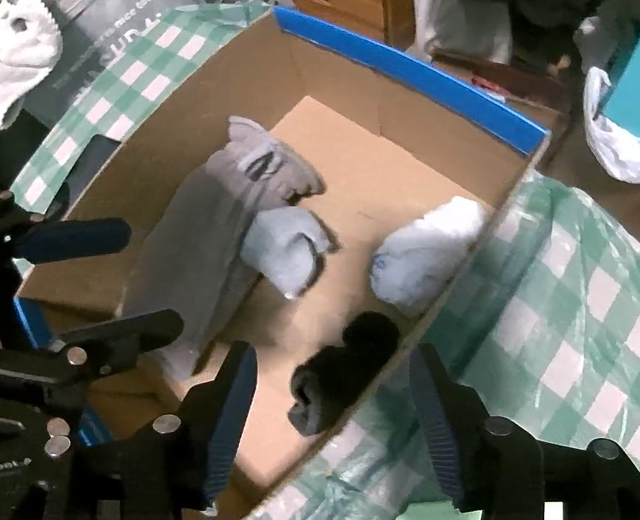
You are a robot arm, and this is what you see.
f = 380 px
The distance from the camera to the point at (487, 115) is 19 centimeters.
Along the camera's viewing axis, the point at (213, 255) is 27 centimeters out.
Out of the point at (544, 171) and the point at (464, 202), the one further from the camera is the point at (544, 171).
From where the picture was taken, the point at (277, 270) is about 26 centimeters away.
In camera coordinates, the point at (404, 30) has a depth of 70 centimeters.
